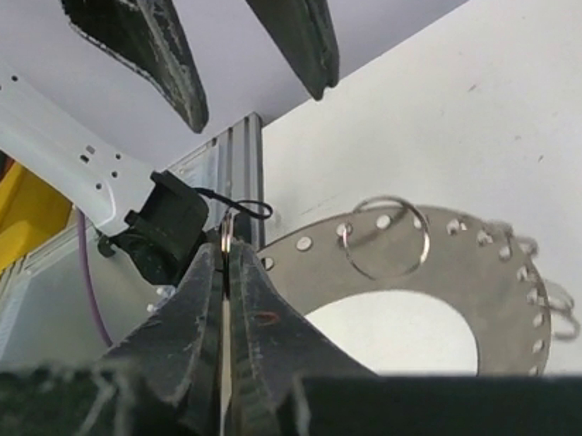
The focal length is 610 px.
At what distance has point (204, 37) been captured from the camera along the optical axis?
0.779 metres

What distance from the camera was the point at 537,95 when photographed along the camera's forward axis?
0.553 m

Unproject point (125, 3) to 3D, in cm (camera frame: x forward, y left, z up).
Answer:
(17.6, 5.0, 6.4)

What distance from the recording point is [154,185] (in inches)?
22.78

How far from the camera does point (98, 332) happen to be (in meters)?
0.743

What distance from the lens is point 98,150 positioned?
54.3 cm

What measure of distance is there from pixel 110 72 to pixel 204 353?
795mm

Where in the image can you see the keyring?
(425, 247)

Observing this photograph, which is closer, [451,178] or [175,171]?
[451,178]

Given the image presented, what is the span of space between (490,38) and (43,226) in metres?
2.481

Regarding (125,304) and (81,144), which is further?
(125,304)

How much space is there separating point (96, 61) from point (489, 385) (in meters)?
0.840

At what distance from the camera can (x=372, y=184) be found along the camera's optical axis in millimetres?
612

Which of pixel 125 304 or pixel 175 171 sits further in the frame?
pixel 175 171

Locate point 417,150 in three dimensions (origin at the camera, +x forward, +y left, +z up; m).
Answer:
(0.602, -0.120, 0.066)

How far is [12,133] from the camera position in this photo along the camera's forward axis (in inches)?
19.49

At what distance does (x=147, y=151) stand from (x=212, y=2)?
263 mm

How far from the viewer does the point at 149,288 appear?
2.419ft
